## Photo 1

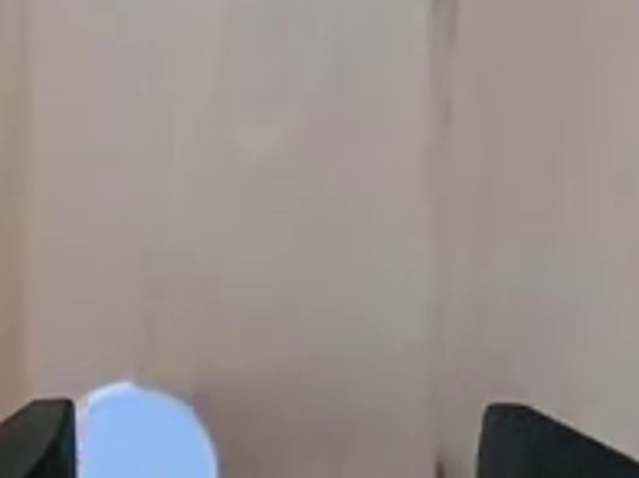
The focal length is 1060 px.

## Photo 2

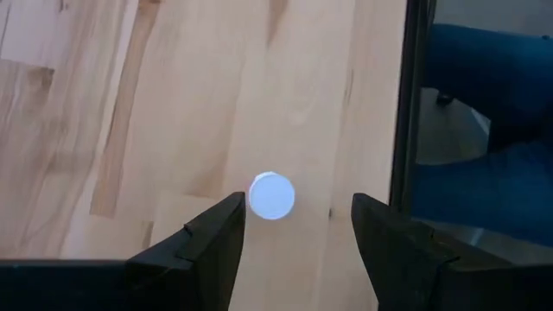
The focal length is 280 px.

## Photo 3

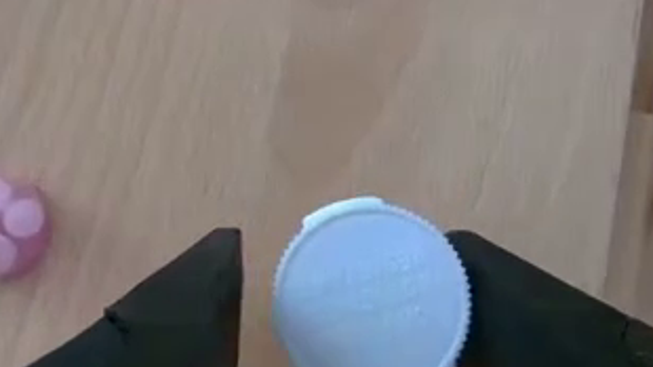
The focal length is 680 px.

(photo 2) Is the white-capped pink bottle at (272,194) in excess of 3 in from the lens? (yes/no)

yes

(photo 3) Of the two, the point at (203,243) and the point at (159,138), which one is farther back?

the point at (159,138)

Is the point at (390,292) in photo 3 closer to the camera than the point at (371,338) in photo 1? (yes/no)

yes

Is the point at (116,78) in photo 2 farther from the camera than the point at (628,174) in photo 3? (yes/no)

no

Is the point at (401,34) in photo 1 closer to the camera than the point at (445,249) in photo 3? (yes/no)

no

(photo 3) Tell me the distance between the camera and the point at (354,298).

3.5 in

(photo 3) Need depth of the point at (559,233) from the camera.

6.1 in

